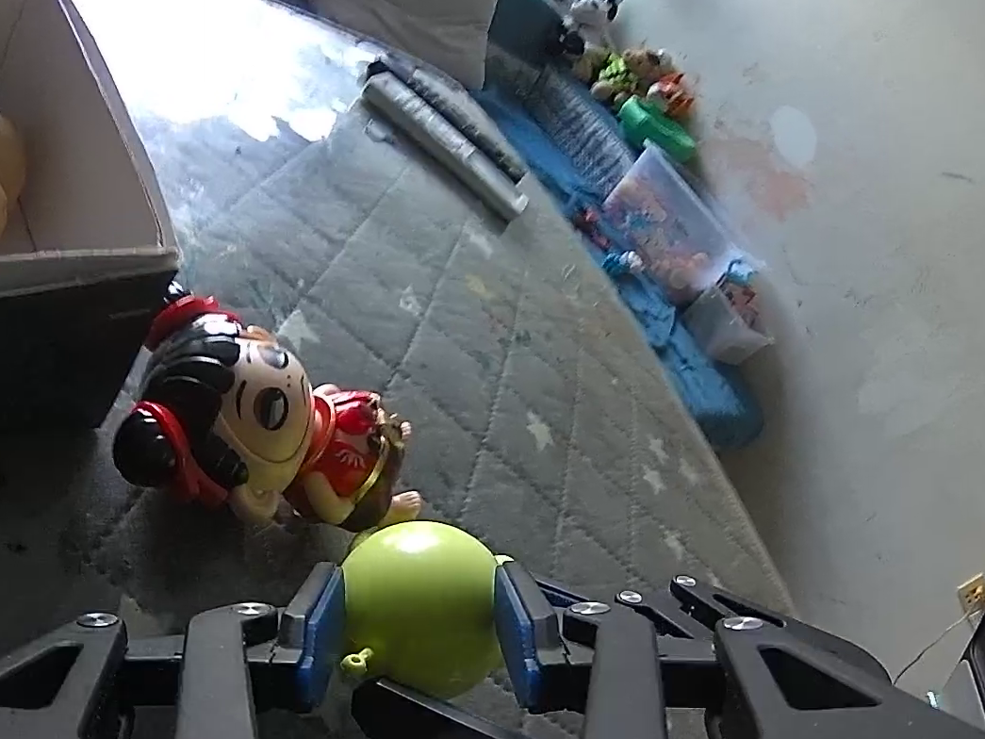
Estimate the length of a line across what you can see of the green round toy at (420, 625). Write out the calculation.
Real span ≈ 4.1 cm
Edge pixels: (420, 521), (421, 690)
Apparent span = √((421 - 420)² + (690 - 521)²) = 169 px
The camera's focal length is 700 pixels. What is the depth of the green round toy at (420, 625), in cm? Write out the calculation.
Depth = focal length × real span / apparent span = 700 × 4.1 / 169 = 17.0 cm
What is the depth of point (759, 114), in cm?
186.5
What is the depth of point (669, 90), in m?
2.022
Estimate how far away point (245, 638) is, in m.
0.101
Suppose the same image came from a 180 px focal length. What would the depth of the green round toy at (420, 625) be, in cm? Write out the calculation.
Depth = focal length × real span / apparent span = 180 × 4.1 / 169 = 4.4 cm
